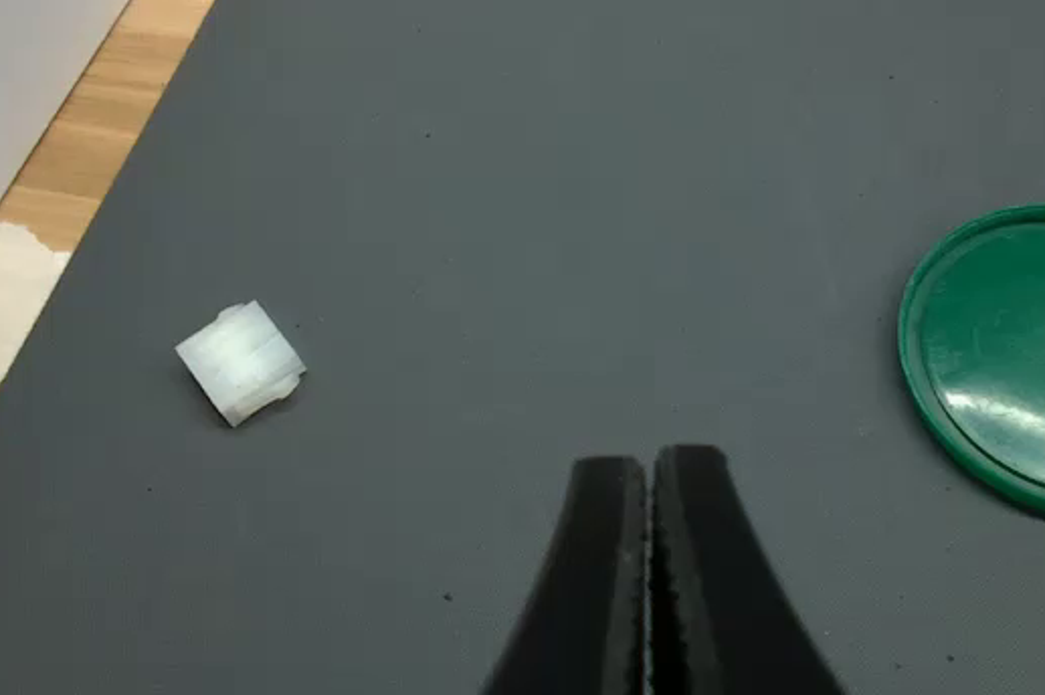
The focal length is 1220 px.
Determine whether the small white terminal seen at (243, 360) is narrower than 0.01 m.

no

